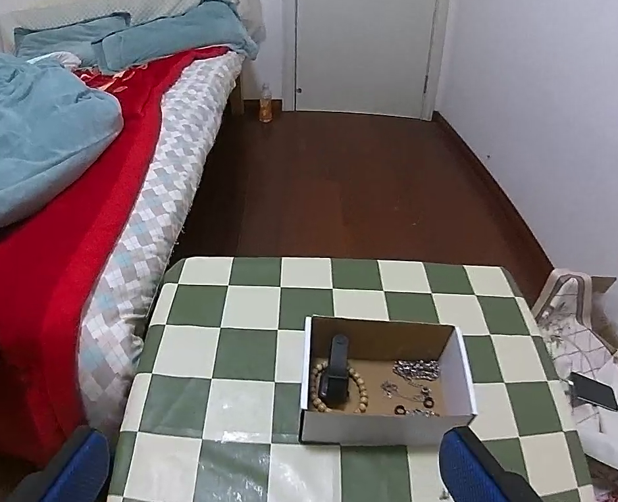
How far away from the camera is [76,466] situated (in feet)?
0.253

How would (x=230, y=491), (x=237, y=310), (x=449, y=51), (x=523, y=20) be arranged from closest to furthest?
(x=230, y=491)
(x=237, y=310)
(x=523, y=20)
(x=449, y=51)

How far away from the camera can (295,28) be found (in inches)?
78.74

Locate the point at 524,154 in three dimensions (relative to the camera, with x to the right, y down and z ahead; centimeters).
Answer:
(85.6, -40.5, 141.4)

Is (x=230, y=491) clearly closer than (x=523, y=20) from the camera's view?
Yes

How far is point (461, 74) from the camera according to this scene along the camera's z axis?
193.4cm

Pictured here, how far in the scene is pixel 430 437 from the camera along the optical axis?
1.238ft

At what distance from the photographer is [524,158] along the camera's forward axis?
1.420 m

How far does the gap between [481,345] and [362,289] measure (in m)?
0.186

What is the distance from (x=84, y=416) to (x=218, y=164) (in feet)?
4.765

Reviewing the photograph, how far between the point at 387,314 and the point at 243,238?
2.886 ft

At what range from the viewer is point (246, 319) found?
20.34 inches

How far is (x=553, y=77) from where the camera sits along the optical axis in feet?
3.798

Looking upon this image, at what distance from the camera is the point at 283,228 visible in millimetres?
1401

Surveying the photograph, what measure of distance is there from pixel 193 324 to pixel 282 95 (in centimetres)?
202.7

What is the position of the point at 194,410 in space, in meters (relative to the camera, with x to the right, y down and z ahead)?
(-0.125, 0.174, 0.406)

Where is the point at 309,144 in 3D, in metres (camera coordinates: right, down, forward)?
(0.006, -0.531, 1.961)

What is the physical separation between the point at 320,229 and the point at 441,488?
110.4 centimetres

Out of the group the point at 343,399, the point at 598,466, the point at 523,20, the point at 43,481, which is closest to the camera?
the point at 43,481

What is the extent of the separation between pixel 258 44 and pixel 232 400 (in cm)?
210.8

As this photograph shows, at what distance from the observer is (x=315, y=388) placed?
436 millimetres

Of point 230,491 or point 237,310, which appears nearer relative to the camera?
point 230,491

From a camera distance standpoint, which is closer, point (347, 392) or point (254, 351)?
point (347, 392)
